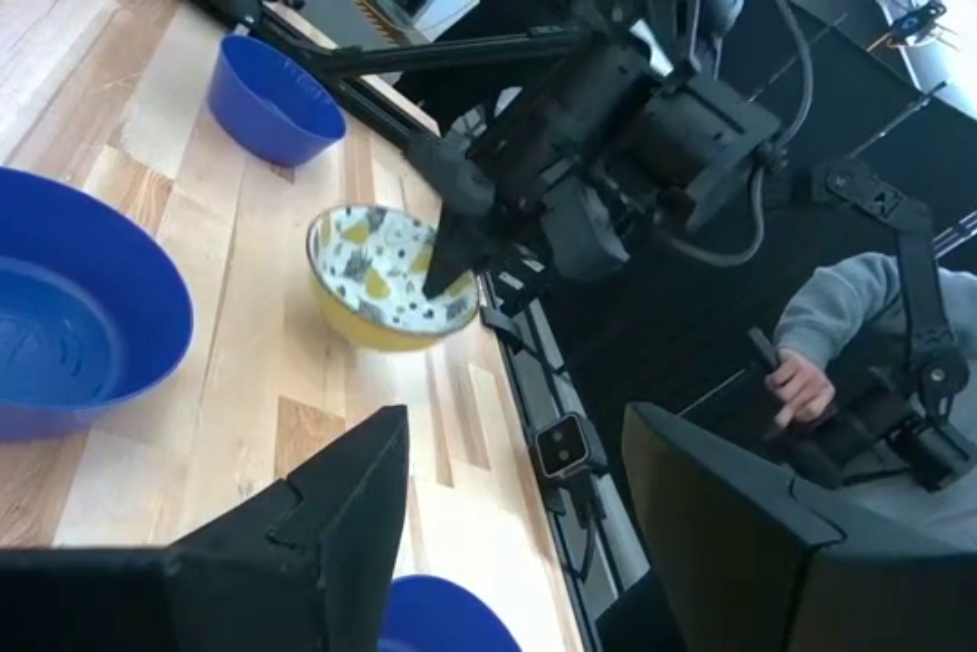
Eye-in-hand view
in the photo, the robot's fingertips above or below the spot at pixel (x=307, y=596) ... above
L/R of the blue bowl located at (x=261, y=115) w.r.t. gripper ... left
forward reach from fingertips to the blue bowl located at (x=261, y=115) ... 40.6 cm
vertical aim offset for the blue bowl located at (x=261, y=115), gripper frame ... 5.9 cm up
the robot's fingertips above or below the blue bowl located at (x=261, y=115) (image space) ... below
